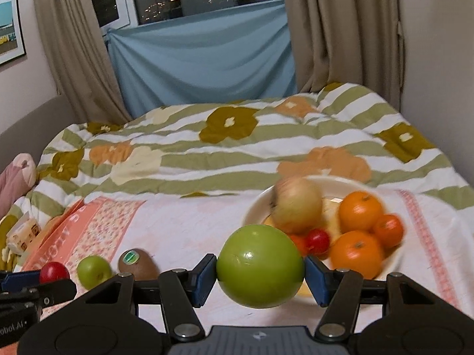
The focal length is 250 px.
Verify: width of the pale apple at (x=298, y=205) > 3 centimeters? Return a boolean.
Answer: true
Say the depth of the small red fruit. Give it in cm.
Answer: ~27.1 centimeters
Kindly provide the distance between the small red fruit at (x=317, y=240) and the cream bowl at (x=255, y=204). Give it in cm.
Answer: ~10.0 centimeters
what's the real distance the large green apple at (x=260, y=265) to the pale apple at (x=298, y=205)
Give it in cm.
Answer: ~16.5 centimeters
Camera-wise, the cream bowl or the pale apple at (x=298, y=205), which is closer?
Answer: the pale apple
